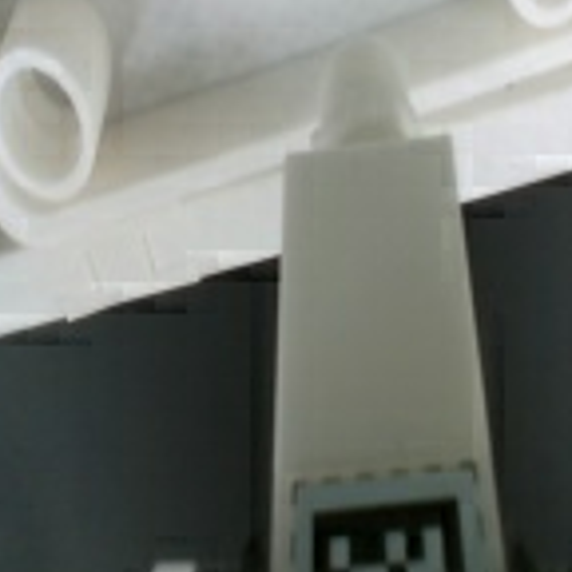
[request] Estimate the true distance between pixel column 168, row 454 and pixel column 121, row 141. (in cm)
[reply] 11.5 cm.
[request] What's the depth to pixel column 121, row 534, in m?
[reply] 0.344 m.
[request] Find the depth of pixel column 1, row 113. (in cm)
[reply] 20.6 cm.
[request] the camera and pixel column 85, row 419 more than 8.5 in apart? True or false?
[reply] True.
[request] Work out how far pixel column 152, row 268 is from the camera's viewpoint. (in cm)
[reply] 23.0 cm.
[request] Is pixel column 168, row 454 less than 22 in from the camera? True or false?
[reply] True.
